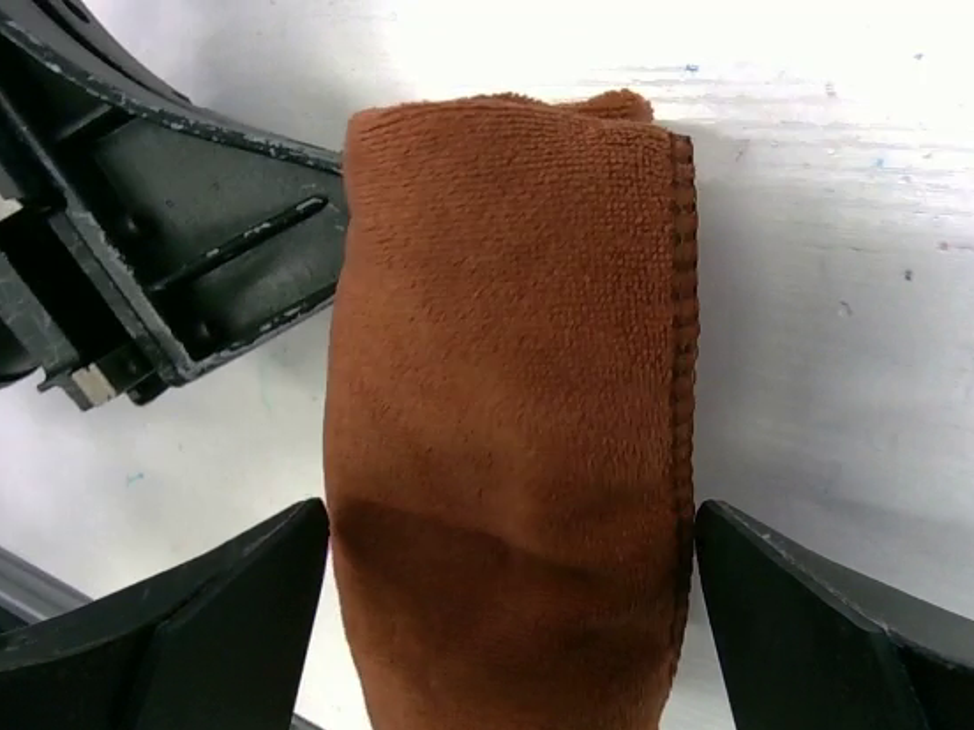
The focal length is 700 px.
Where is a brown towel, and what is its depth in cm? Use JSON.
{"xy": [516, 327], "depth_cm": 12.8}
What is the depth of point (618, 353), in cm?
12.7
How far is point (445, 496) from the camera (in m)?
0.140
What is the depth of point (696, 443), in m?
0.177
